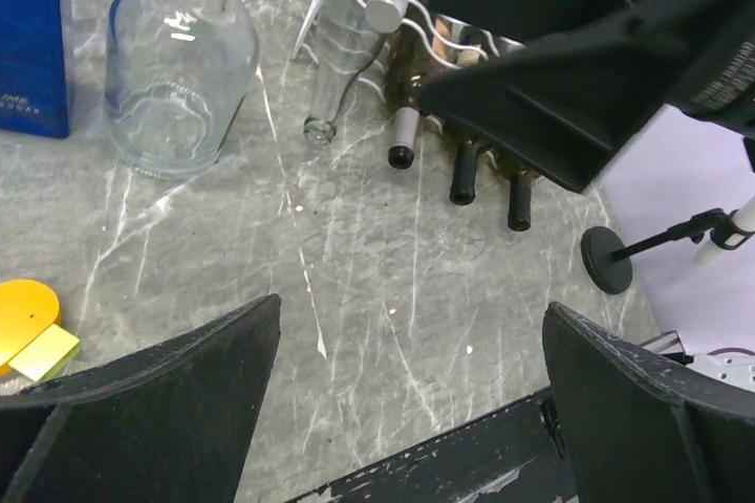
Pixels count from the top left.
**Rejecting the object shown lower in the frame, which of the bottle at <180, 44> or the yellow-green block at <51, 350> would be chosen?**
the bottle

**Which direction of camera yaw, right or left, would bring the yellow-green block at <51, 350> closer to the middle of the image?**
left

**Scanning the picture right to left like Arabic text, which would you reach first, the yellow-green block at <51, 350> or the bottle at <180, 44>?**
the bottle

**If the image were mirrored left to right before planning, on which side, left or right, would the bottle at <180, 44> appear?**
right

